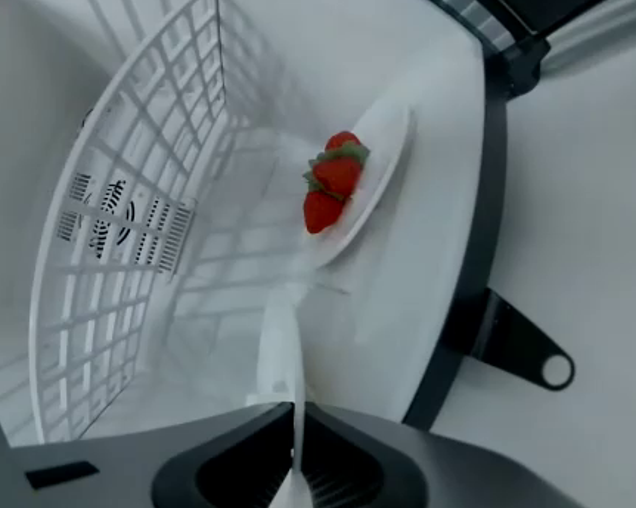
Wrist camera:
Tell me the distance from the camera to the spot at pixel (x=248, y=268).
Approximately 25.7 cm.
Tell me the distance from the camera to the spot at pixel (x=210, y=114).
Approximately 22.1 cm.
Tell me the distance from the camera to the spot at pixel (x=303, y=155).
Approximately 27.9 cm.
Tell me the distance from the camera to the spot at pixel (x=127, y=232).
Approximately 20.8 cm.
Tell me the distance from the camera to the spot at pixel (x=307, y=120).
Approximately 24.0 cm.
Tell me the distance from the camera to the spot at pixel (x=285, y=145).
Approximately 27.5 cm.
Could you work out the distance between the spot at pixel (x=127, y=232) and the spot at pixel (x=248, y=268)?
15.0 cm
